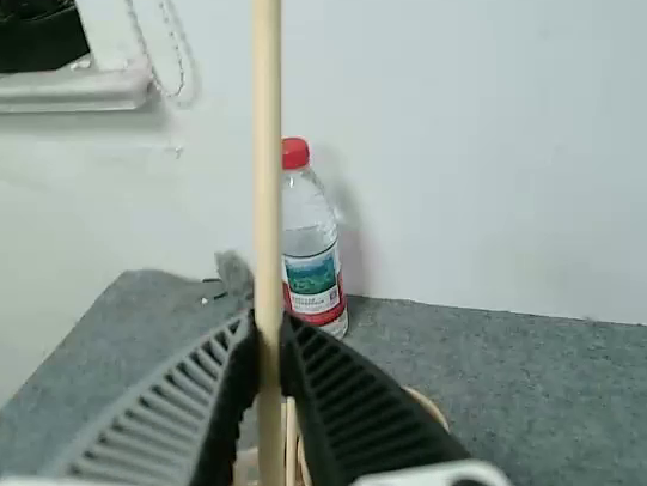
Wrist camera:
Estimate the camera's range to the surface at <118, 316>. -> about 64.3 cm
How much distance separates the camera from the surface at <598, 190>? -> about 48.8 cm
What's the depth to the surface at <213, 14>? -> about 48.5 cm
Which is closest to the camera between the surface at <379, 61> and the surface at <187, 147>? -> the surface at <379, 61>
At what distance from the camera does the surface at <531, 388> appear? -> about 50.3 cm
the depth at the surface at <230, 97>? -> about 52.7 cm
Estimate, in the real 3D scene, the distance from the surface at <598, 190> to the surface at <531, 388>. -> about 18.7 cm
